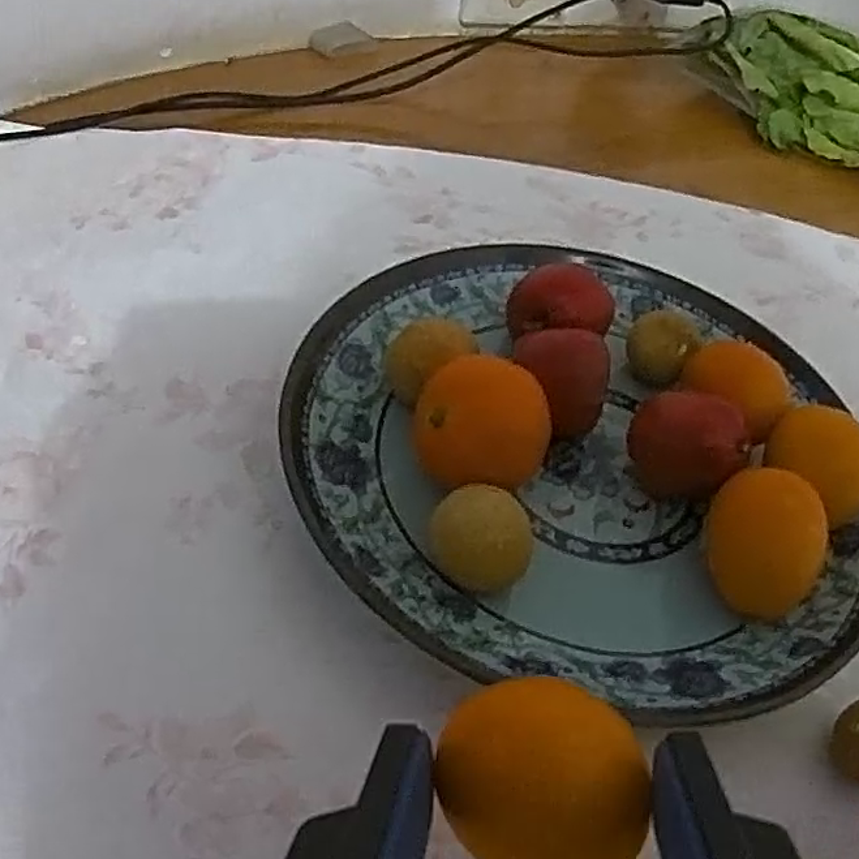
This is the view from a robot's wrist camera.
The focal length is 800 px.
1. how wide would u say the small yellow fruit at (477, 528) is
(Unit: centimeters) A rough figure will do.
2
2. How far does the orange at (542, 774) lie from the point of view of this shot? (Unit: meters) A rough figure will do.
0.11
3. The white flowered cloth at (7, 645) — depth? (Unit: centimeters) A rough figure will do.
16
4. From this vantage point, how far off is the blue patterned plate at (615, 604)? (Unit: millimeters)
197
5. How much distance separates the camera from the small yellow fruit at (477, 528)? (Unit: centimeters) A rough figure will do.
18
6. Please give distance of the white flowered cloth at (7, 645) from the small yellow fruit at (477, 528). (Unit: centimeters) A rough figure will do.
12
